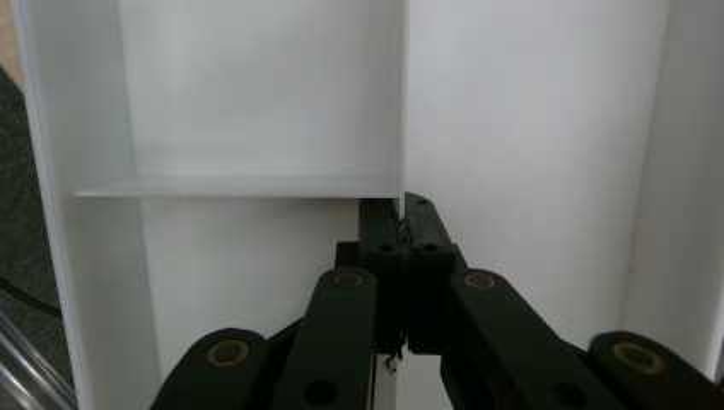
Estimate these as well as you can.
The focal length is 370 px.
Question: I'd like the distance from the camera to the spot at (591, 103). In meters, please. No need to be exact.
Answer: Approximately 0.16 meters

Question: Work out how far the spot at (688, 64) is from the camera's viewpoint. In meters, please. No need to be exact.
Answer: Approximately 0.14 meters

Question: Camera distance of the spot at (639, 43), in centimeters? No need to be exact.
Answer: Approximately 16 centimeters

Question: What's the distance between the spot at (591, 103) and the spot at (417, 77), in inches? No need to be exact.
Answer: Approximately 3 inches

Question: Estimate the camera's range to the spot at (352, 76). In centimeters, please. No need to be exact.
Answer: Approximately 16 centimeters

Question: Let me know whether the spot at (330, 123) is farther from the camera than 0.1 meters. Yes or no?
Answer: Yes

